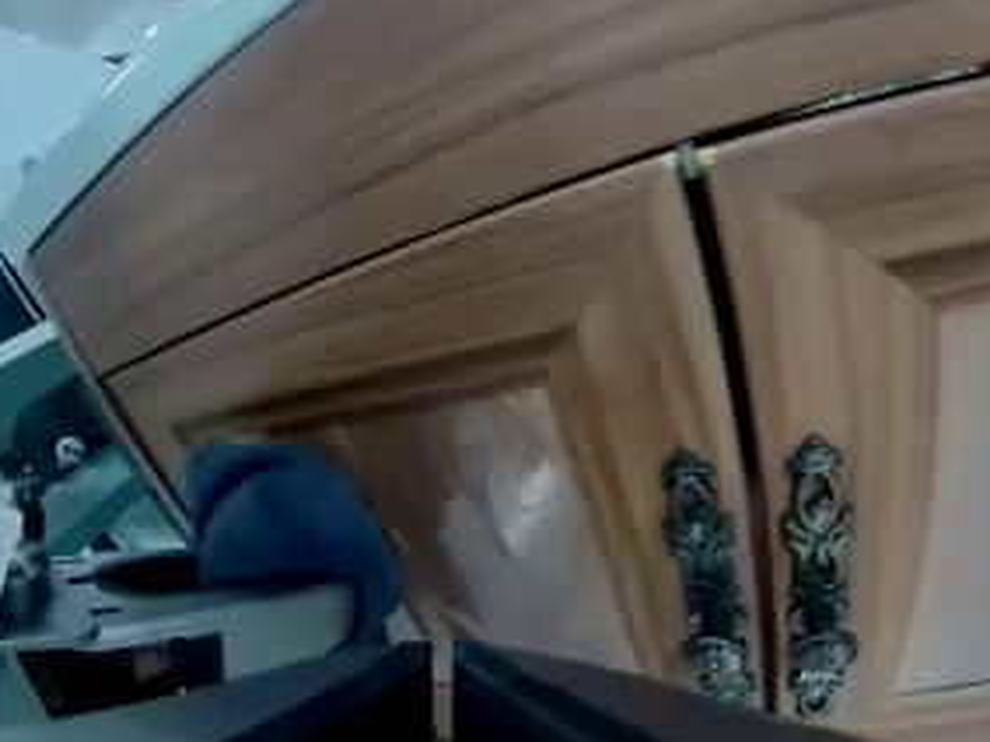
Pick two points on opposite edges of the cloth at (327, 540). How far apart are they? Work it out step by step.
Actual size ≈ 9.3 cm
Edges: (187, 490), (404, 568)
Size in the image = √((404 − 187)² + (568 − 490)²) = 231 px
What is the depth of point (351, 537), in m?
0.199
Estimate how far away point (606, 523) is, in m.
0.172
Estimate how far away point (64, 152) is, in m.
0.178
